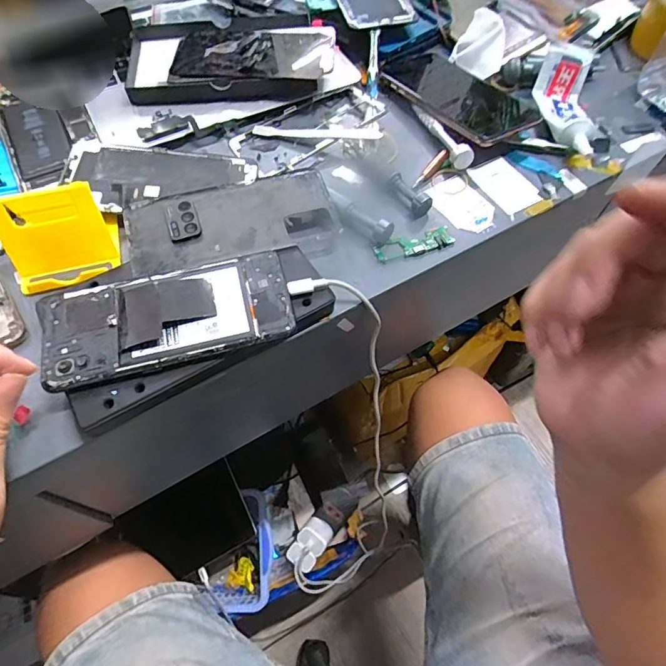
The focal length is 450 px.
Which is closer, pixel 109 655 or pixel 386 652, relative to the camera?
pixel 109 655

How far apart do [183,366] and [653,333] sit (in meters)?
0.252

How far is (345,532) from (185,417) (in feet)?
1.046

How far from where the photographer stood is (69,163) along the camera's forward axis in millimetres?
374

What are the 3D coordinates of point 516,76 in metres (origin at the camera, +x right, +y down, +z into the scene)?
(0.180, -0.253, 0.448)

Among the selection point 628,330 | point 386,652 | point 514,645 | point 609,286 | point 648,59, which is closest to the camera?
point 609,286

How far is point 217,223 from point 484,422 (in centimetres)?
34.5

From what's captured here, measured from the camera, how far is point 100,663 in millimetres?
392

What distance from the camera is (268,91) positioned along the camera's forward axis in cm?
43.0

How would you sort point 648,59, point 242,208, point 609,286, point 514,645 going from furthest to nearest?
point 648,59 → point 514,645 → point 242,208 → point 609,286

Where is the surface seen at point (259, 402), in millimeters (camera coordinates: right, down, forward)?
(-111, 104, 686)

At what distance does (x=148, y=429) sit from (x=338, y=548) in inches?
13.85

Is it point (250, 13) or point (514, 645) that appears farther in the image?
point (250, 13)

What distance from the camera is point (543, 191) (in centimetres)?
38.8

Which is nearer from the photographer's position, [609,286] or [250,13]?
[609,286]

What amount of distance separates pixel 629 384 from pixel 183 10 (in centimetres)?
57.2

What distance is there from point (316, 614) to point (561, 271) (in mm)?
863

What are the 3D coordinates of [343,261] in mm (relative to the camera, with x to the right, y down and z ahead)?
(8, -56, 353)

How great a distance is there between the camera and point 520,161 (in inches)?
16.02

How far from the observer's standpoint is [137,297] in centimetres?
30.4

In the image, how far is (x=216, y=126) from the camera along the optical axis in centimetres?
41.6

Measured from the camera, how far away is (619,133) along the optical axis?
0.508 meters

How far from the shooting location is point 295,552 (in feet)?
2.205
